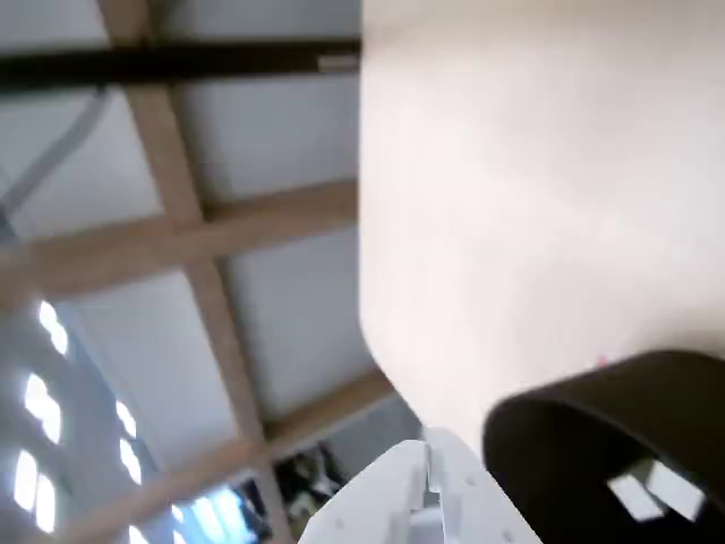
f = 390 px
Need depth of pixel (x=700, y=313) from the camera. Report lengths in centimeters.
18.0
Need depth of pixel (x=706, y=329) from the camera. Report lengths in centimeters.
17.9
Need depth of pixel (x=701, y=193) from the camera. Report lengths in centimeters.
16.7
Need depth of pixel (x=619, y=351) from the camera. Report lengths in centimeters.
21.9
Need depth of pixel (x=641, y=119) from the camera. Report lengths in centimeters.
17.8
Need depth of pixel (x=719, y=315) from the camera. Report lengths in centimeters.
17.3
